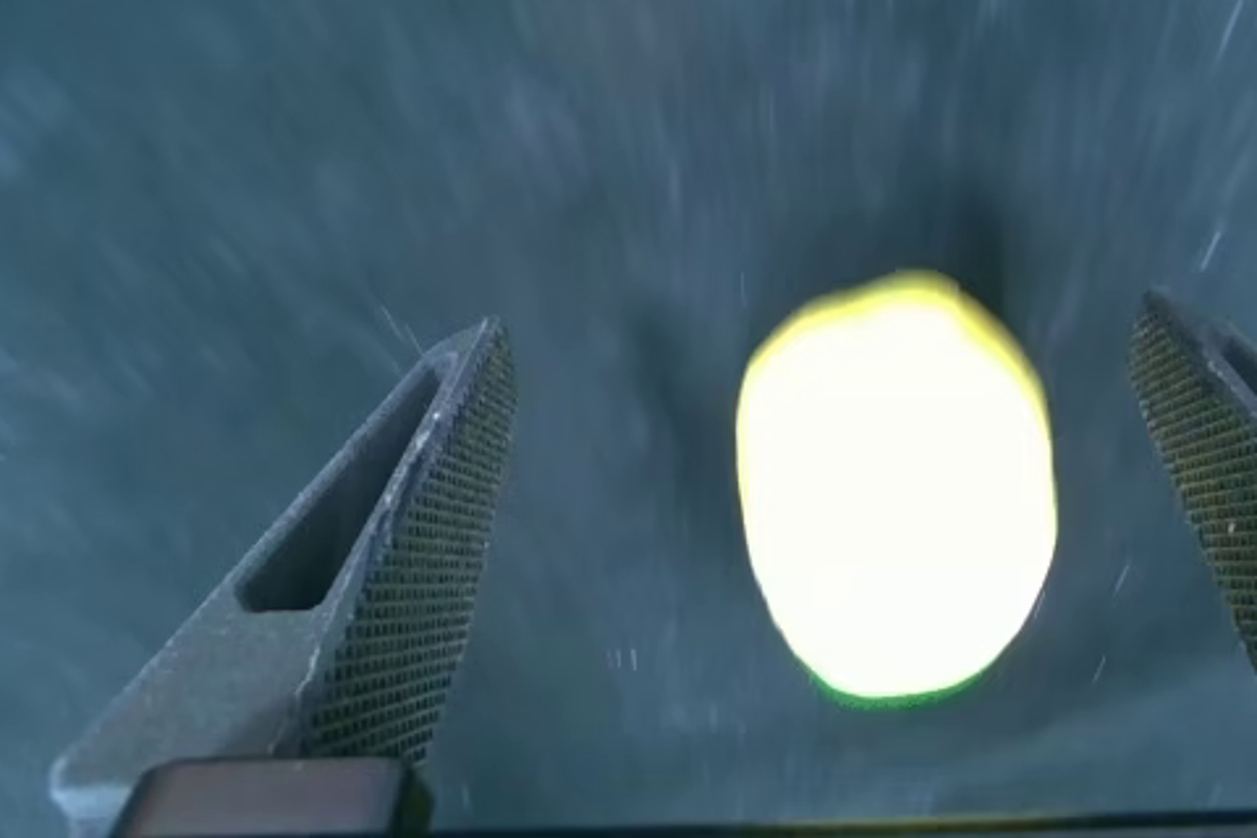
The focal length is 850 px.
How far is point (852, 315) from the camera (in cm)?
15.5
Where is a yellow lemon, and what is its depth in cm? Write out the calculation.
Location: (894, 467)
Endpoints: (742, 507), (1051, 465)
Apparent size = √((1051 - 742)² + (507 - 465)²) = 312 px
Real size ≈ 5.6 cm
Distance = focal length · real size / apparent size = 850 · 5.6 / 312 = 15.3 cm
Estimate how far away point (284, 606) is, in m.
0.080
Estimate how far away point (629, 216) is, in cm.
17.1
